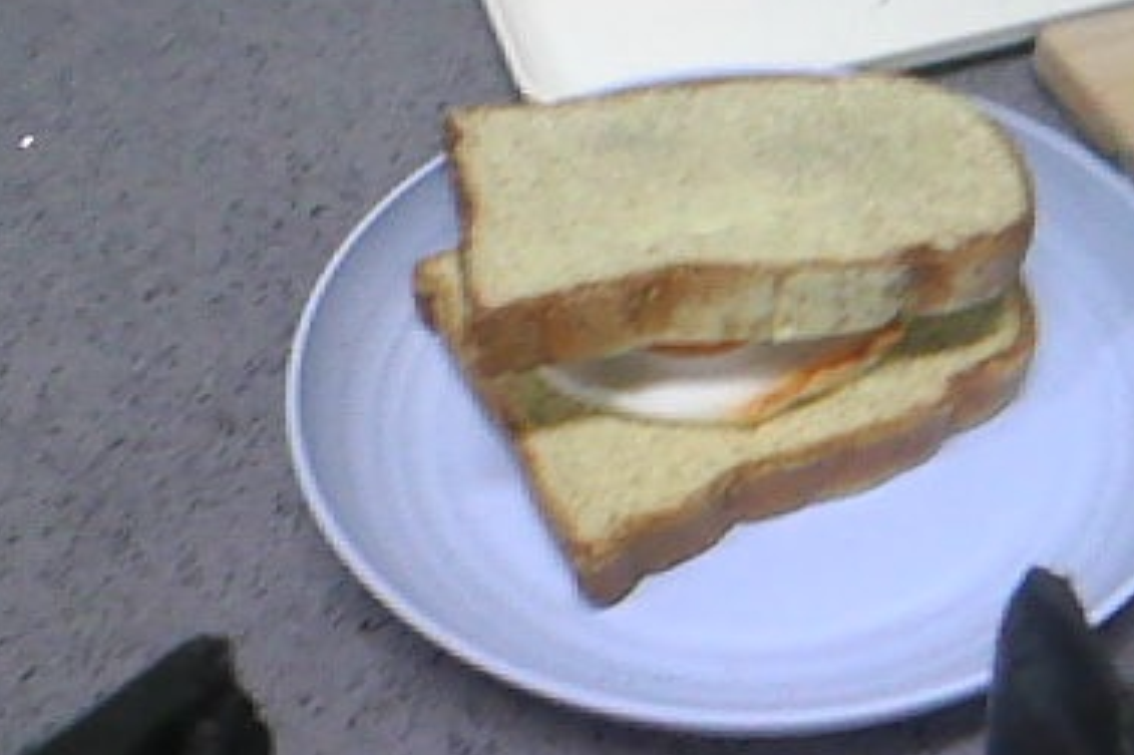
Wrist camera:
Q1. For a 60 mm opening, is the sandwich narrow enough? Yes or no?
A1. no

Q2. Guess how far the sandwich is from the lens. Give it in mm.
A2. 335

